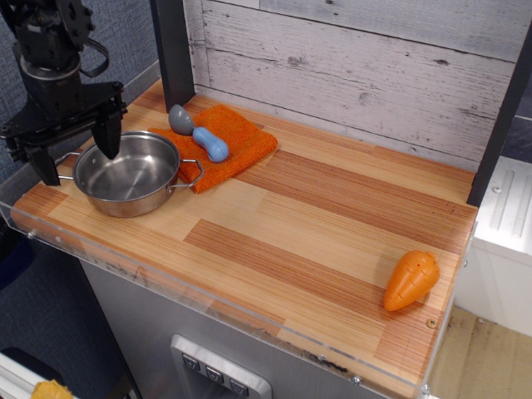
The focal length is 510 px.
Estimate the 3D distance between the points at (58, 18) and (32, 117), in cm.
8.6
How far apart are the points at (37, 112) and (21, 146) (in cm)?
2.9
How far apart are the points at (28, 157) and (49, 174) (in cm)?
2.3
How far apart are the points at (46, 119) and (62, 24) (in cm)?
8.0
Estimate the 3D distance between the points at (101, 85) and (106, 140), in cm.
4.9
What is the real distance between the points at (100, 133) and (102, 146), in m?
0.017
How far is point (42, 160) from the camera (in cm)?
39.8
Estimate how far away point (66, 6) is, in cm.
32.4
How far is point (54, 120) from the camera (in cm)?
38.7
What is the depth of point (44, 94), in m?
0.369
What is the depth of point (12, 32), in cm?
34.5
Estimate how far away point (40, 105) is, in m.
0.394
